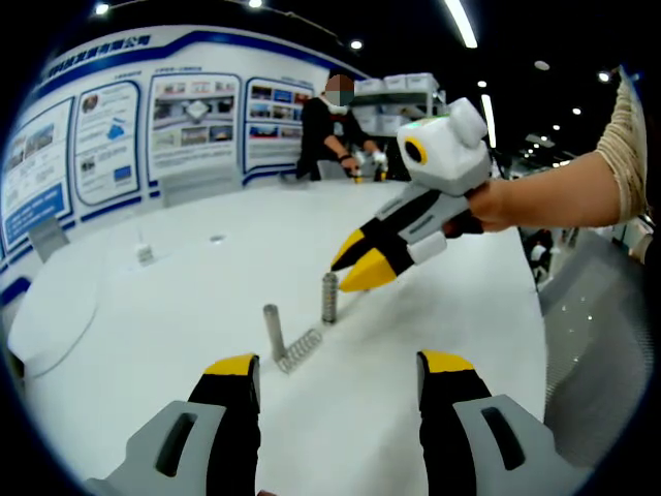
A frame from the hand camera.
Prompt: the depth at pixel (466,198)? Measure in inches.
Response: 6.0 in

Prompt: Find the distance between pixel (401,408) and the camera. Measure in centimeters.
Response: 13.7 cm

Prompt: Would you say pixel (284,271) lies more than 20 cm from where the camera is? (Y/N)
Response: Y

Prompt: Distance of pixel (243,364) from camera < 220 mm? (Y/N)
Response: Y

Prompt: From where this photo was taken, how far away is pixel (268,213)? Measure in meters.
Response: 0.624 m

